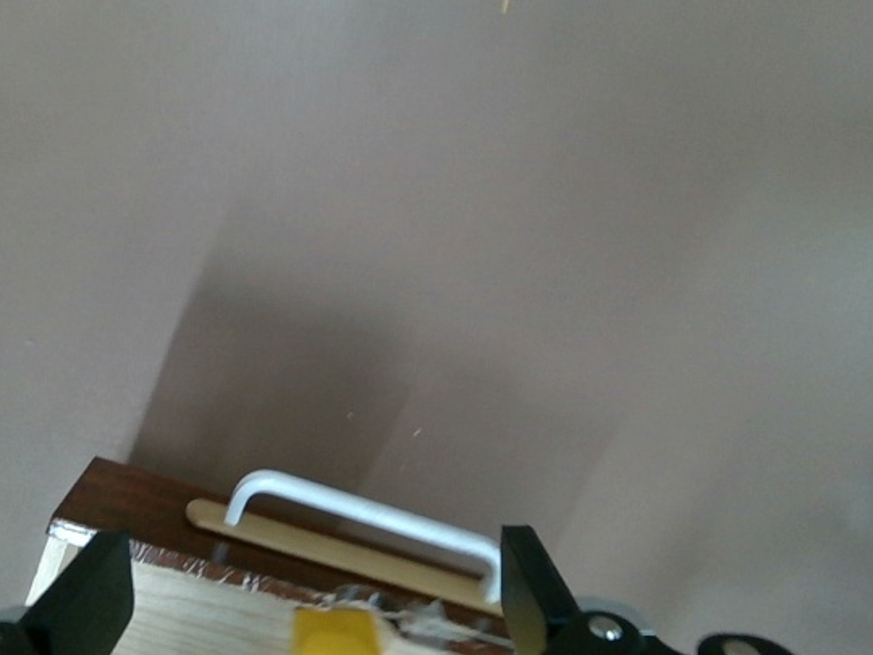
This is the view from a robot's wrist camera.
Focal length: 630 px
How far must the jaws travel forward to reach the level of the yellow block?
Roughly 0.161 m
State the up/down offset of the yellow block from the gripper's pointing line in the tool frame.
Down 0.147 m
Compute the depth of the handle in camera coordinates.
Roughly 0.333 m
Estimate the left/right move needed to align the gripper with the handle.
Left 0.040 m
